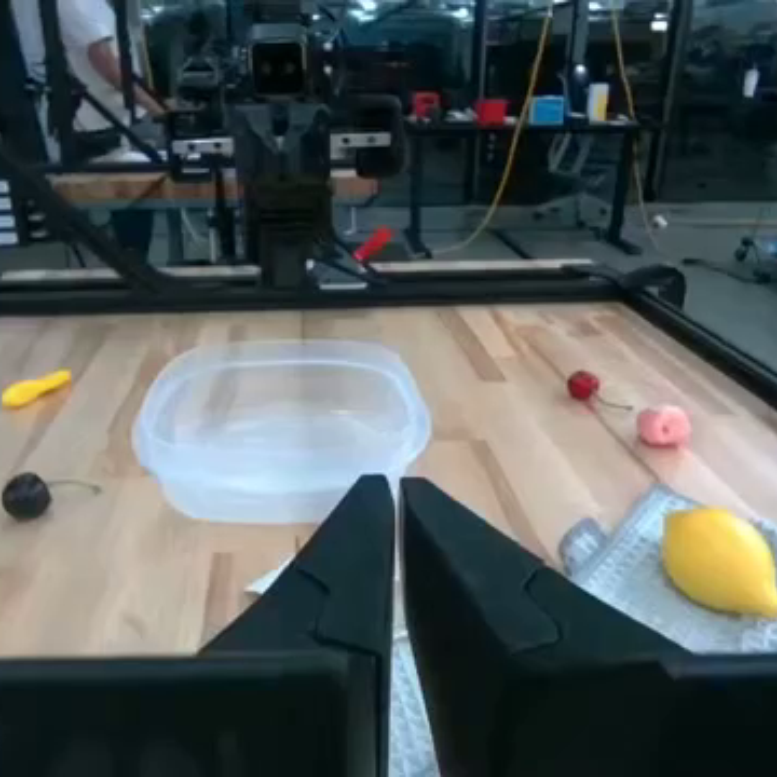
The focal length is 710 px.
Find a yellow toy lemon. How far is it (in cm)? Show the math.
Location: (715, 551)
Endpoints: (716, 610), (731, 512)
Span in pixels = √((731 - 716)² + (610 - 512)²) = 99 px
Real span ≈ 4.8 cm
Depth = focal length × real span / span in pixels = 710 × 4.8 / 99 = 34.4 cm
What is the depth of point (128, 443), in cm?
48.2
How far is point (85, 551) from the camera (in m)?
0.376
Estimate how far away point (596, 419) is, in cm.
51.5
